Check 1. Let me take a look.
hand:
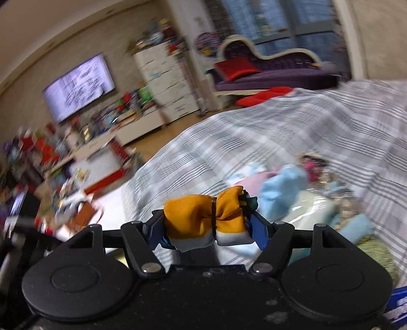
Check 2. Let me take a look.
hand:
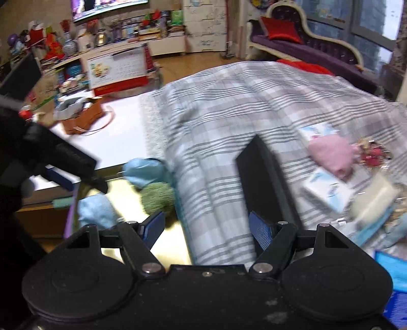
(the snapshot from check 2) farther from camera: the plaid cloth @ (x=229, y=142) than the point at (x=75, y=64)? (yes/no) No.
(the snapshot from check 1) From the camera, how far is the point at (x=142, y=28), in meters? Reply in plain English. Judging by eye, the point at (x=142, y=28) is 2.21 m from the camera.
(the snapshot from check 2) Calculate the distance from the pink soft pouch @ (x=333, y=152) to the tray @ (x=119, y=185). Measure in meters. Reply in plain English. The direct distance between the pink soft pouch @ (x=333, y=152) and the tray @ (x=119, y=185) works out to 0.40 m.
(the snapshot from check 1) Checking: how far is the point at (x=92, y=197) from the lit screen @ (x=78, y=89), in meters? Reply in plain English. The actual distance between the point at (x=92, y=197) and the lit screen @ (x=78, y=89) is close to 2.46 m.
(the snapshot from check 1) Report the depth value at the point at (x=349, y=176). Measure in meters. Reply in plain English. The point at (x=349, y=176) is at a depth of 0.26 m.
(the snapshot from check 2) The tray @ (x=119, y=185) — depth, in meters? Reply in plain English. The tray @ (x=119, y=185) is at a depth of 0.36 m.
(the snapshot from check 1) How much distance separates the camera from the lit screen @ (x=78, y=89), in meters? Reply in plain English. From the lens, the lit screen @ (x=78, y=89) is about 2.25 m away.
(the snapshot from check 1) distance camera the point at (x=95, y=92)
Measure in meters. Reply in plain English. The distance from the camera to the point at (x=95, y=92) is 2.39 m.
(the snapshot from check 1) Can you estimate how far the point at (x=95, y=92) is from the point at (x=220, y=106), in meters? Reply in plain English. Taking depth into account, the point at (x=220, y=106) and the point at (x=95, y=92) are 1.93 m apart.
